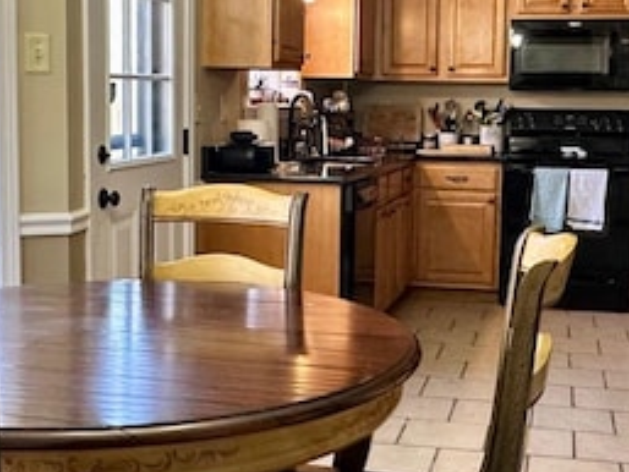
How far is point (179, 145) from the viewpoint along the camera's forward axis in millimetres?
4153

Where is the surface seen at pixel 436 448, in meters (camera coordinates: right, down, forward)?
(0.43, 0.73, 3.37)

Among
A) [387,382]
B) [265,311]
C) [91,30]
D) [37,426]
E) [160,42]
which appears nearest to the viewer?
[37,426]

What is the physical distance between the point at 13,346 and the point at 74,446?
506 mm

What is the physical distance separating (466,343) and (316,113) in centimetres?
164

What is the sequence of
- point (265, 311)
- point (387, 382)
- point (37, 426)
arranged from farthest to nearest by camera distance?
point (265, 311) → point (387, 382) → point (37, 426)

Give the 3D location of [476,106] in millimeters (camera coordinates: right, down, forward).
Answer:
(1079, -868, 6385)

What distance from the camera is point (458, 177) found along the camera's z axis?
19.2 ft

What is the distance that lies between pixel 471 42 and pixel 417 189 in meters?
1.02

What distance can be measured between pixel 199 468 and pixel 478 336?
3.80m

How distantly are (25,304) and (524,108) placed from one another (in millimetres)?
4697

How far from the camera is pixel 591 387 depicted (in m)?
4.13

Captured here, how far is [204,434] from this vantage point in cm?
131

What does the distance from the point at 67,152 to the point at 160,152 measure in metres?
0.90

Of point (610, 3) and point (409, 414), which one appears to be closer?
point (409, 414)

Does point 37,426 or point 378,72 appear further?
point 378,72

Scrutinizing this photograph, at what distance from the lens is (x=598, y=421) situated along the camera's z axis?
3680 mm

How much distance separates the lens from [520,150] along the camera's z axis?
5.83 meters

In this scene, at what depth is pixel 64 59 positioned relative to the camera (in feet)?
10.1

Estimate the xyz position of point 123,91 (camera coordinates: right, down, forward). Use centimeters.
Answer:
(-72, -55, 367)

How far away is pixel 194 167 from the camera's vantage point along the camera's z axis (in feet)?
14.1

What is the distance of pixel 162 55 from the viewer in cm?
401
